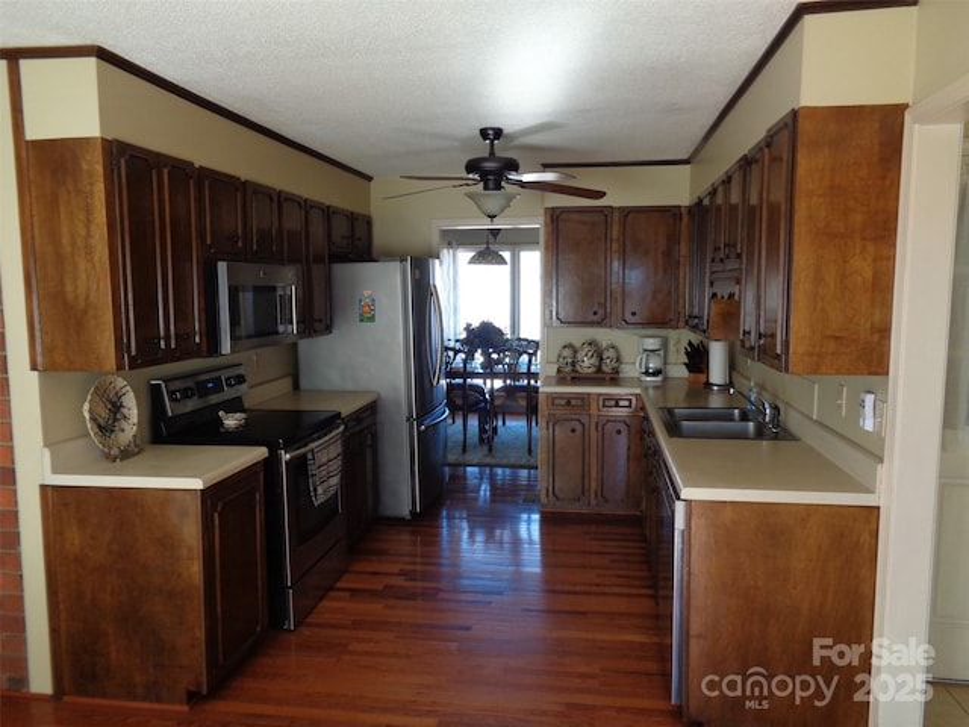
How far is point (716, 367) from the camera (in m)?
4.379
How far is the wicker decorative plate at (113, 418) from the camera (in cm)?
270.5
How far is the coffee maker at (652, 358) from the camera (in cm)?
482.4
